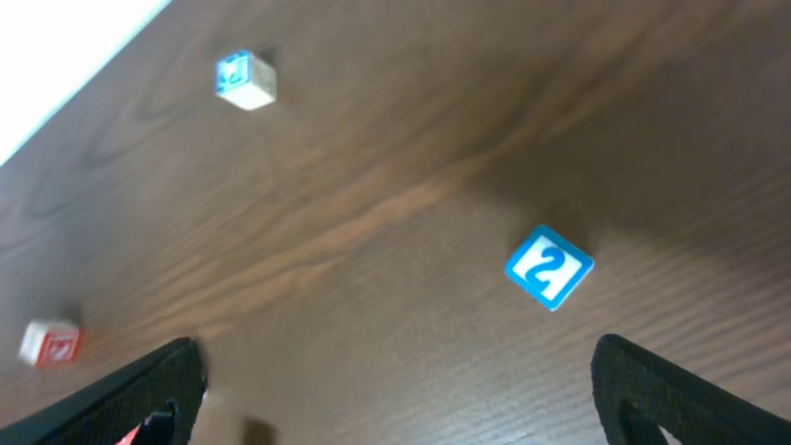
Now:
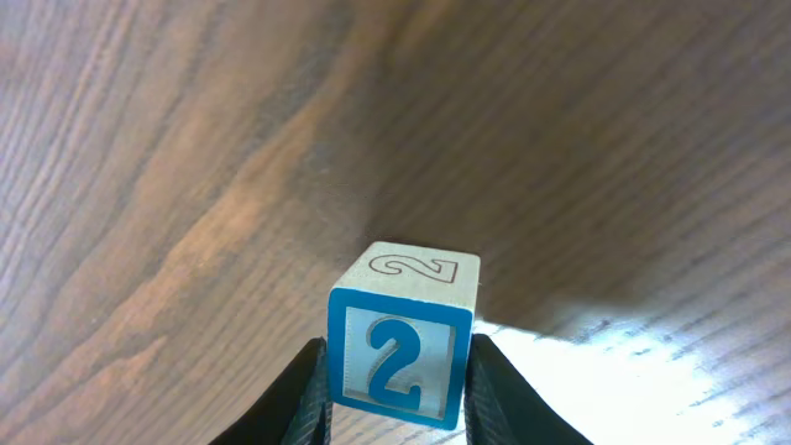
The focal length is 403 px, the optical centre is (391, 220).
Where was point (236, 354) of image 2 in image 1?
[394, 270]
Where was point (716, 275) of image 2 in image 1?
[666, 256]
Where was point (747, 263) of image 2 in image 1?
[679, 253]
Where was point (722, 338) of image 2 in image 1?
[666, 287]
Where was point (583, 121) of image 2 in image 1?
[617, 181]
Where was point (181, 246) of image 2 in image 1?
[385, 204]
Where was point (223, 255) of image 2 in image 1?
[411, 212]
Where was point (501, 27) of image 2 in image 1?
[589, 138]
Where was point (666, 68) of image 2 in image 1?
[654, 167]
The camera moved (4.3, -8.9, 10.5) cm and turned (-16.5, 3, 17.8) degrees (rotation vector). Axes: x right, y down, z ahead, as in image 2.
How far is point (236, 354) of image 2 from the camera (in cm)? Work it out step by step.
In image 1: (394, 270)
Lens distortion: small
Without the rotation = (394, 270) rotated by (16.5, -3, -17.8) degrees = (370, 155)
Shift in y = 155 − 354 = -199 px
Pixels from centre = 155 − 220 = -65 px
Depth = (focal length × move down − pixels from centre × move ahead) / shift = (403 × (-8.9) − (-65) × 10.5) / (-199) = (-3586.7 − (-682.5)) / (-199) = -2904.2 / (-199) = 14.6 cm
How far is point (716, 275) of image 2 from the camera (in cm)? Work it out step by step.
In image 1: (666, 256)
Lens distortion: small
Without the rotation = (666, 256) rotated by (16.5, -3, -17.8) degrees = (628, 57)
Shift in y = 57 − 275 = -218 px
Pixels from centre = 57 − 220 = -163 px
Depth = (focal length × move down − pixels from centre × move ahead) / shift = (403 × (-8.9) − (-163) × 10.5) / (-218) = (-3586.7 − (-1711.5)) / (-218) = -1875.2 / (-218) = 8.6 cm
